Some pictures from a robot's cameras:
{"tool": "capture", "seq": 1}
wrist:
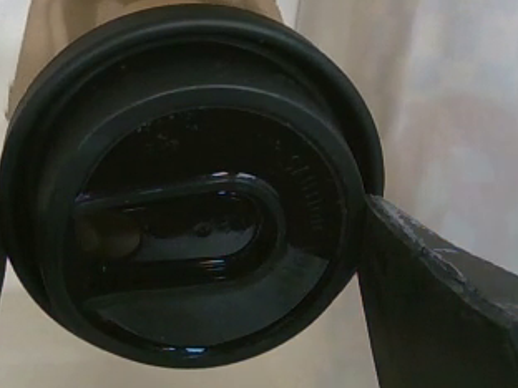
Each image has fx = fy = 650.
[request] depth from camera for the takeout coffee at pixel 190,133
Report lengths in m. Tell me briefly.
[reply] Roughly 0.122 m from the viewpoint.
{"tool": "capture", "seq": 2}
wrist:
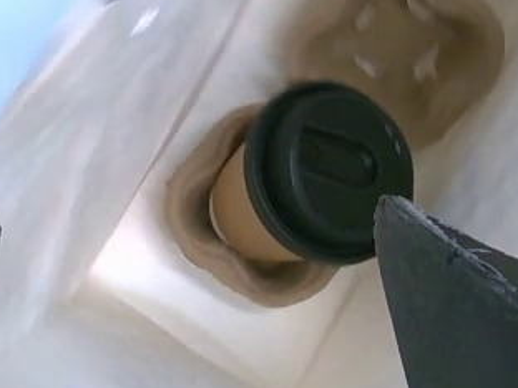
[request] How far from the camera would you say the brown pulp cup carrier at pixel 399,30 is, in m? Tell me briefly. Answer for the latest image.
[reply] Estimated at 0.406 m.
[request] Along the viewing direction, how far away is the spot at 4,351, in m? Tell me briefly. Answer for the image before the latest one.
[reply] I'd say 0.329 m.
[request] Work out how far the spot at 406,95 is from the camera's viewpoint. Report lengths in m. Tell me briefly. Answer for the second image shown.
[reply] Somewhere near 0.408 m.
